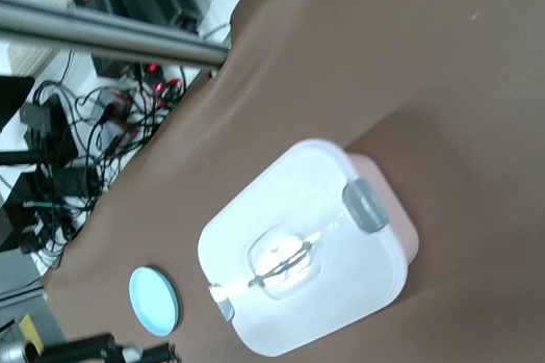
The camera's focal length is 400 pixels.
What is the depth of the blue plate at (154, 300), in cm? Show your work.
Physical size ≈ 18.0 cm
Edges: (138, 269), (170, 332)
Apparent size = √((170 − 138)² + (332 − 269)²) = 71 px
Distance = focal length × physical size / apparent size = 400 × 18.0 / 71 = 101.4 cm
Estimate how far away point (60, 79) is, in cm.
106.5
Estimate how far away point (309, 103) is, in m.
0.67
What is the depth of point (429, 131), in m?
0.57
